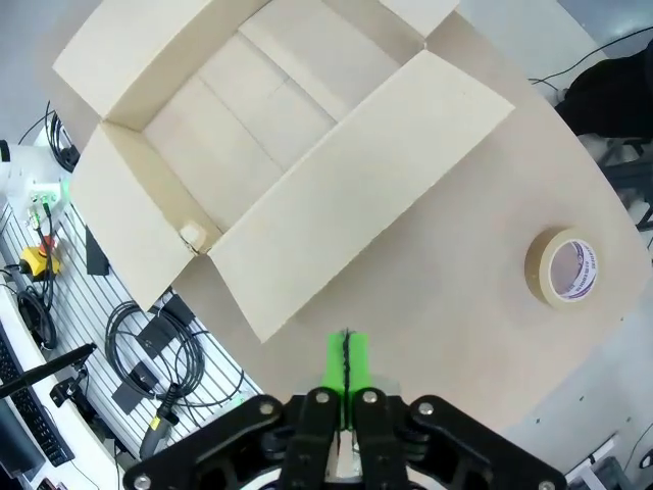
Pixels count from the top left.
Question: Give me the range from the camera to point (x=51, y=426). Answer in centimetres.
Answer: 69.3 cm or so.

Question: Range to point (x=541, y=280) in centimetres?
Answer: The camera is 39.1 cm from point (x=541, y=280).

Question: Say how far point (x=51, y=426) is from point (x=304, y=167). Answer in centimetres.
Answer: It comes to 90.2 cm.

